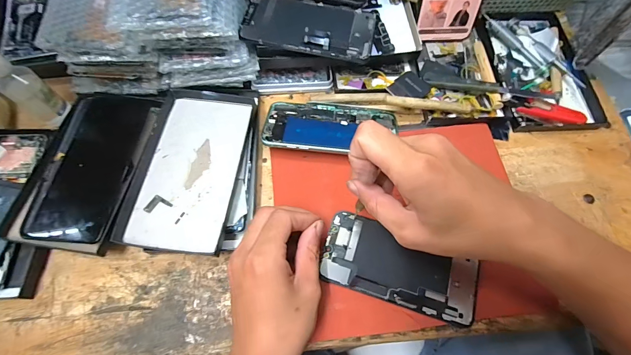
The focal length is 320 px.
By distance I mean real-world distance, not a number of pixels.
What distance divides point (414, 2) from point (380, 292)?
347mm

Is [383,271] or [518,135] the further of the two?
[518,135]

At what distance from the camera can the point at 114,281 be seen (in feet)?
0.99

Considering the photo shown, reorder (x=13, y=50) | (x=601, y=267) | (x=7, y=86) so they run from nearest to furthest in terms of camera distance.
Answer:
(x=601, y=267)
(x=7, y=86)
(x=13, y=50)

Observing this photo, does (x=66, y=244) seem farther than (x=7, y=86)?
No

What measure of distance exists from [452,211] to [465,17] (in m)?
0.31

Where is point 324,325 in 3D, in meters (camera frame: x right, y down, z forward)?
(0.008, 0.134, 0.287)

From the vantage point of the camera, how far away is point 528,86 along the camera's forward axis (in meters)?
0.39

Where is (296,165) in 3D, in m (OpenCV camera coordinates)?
(-0.021, -0.013, 0.350)

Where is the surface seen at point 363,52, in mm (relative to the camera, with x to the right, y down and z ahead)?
(52, -133, 340)

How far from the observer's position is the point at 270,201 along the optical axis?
338 mm

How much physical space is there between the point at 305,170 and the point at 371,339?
6.96 inches

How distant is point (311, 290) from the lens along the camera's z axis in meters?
0.26

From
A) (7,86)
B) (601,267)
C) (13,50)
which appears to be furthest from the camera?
(13,50)

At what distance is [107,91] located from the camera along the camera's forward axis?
0.35 m

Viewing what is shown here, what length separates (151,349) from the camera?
0.28 meters

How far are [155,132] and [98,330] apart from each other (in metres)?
0.20

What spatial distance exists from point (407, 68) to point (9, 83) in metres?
0.43

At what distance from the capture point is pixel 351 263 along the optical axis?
1.002ft

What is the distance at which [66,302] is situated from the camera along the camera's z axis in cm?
29.4

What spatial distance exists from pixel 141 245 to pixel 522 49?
1.619 feet

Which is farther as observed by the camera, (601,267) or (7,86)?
(7,86)

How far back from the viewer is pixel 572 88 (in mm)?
393
